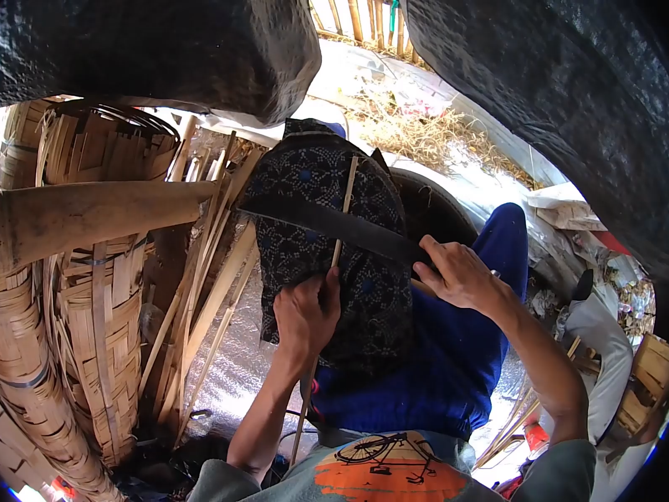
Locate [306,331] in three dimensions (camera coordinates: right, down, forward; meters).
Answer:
(-0.031, 0.094, 0.289)

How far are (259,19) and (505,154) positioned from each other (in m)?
1.063

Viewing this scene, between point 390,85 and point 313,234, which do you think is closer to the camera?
point 313,234

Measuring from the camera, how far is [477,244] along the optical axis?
474mm

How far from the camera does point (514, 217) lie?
0.466 meters

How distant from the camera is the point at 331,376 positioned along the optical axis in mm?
358

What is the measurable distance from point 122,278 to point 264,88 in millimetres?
523

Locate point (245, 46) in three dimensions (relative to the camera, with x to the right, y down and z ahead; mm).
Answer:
(-156, -371, 335)

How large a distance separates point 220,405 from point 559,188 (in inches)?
55.02

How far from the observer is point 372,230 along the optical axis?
1.147 ft

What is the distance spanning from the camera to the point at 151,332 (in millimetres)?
578

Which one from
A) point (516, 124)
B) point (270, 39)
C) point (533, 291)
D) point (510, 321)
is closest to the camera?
point (510, 321)

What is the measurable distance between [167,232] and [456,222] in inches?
28.84

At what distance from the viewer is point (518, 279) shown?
39.2cm

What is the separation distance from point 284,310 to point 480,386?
332mm

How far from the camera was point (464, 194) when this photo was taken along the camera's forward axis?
0.861 m

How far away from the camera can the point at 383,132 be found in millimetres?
900

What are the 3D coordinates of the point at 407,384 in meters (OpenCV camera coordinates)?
(0.101, 0.181, 0.304)

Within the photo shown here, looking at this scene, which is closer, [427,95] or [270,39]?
[270,39]

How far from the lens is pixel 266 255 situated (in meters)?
0.363

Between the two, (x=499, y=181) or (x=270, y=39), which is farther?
(x=499, y=181)

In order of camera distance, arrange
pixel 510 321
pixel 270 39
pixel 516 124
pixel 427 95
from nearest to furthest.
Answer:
pixel 510 321, pixel 270 39, pixel 516 124, pixel 427 95

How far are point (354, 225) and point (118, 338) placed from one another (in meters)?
0.564
